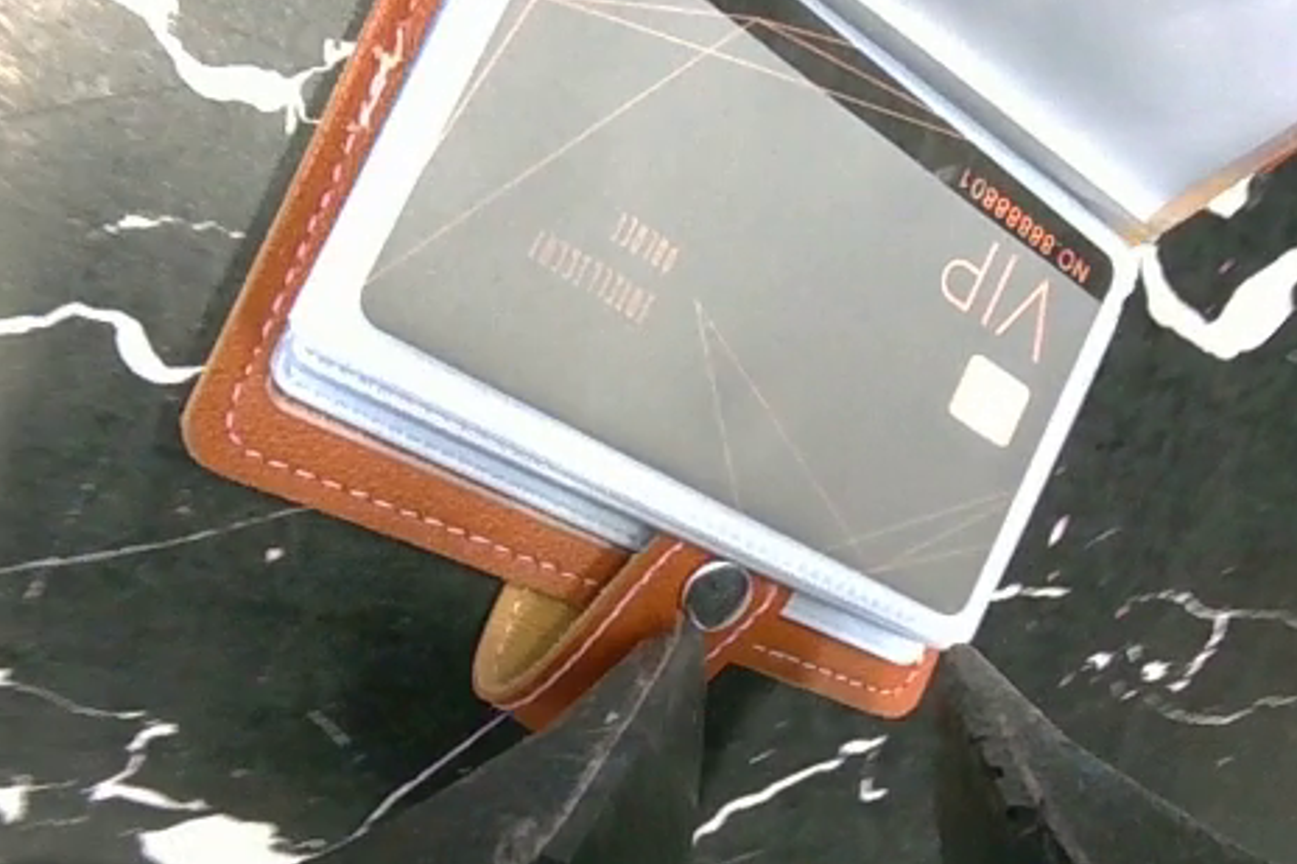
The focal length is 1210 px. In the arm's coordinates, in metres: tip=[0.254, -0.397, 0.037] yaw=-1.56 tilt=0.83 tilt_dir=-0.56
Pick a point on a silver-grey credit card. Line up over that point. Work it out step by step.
Silver-grey credit card: pixel (714, 250)
Spot straight below the gripper: (772, 643)
Gap right in the picture: about -0.011 m
Gap up in the picture: about 0.049 m
Picture right, in the arm's axes = (cos(yaw), sin(yaw)) = (cos(-1.56), sin(-1.56)) = (0.011, -1.000)
Picture up, in the arm's axes = (-sin(yaw), cos(yaw)) = (1.000, 0.011)
Move = gap right * picture right + gap up * picture up = -0.011 * (0.011, -1.000) + 0.049 * (1.000, 0.011) = (0.049, 0.012) m
New position = tip + move = (0.254, -0.397) + (0.049, 0.012) = (0.303, -0.385) m
Distance to move = sqrt(0.049^2 + 0.012^2) = 0.050 m
Lined up before the move (within 0.02 m)? 0.050 >= 0.02, so no
